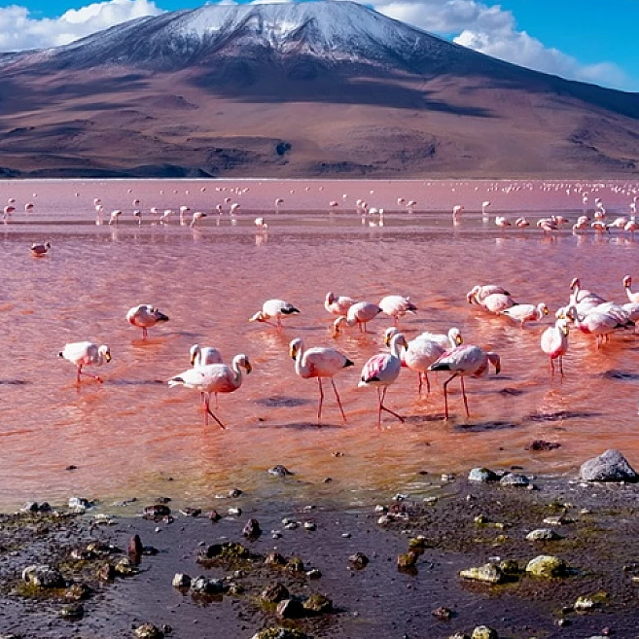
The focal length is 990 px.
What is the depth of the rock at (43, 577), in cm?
591.0
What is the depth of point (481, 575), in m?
5.930
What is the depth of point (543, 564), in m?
5.961
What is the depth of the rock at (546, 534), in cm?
649.2
